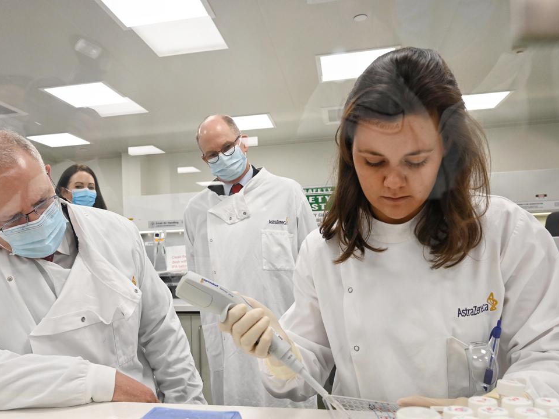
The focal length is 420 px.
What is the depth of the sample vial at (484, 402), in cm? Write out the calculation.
Opposite edges: (467, 405), (497, 400)
Physical size ≈ 5.0 cm
Size in pixels = √((497 - 467)² + (405 - 400)²) = 30 px
Depth = focal length · physical size / size in pixels = 420 · 5.0 / 30 = 70.0 cm
